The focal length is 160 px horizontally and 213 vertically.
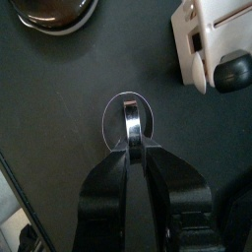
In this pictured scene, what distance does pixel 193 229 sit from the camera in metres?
0.066

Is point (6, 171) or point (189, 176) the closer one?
point (189, 176)

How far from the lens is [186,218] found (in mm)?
70

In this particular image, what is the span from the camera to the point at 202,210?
0.230ft

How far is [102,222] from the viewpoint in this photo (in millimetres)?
70

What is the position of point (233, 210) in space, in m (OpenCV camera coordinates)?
(0.168, 0.100, 0.240)

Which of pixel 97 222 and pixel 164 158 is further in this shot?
pixel 164 158

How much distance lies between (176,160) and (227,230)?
225 mm

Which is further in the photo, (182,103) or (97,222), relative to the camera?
(182,103)

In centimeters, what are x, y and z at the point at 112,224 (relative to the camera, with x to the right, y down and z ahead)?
(-0.6, 3.4, 6.9)

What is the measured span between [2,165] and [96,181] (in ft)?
0.626

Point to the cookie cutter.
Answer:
(129, 116)

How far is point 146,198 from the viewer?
22.4 centimetres

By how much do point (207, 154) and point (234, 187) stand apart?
63 millimetres

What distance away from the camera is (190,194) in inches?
2.77

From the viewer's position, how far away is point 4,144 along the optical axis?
7.94 inches

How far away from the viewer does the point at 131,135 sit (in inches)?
5.02

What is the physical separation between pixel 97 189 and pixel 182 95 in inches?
7.02
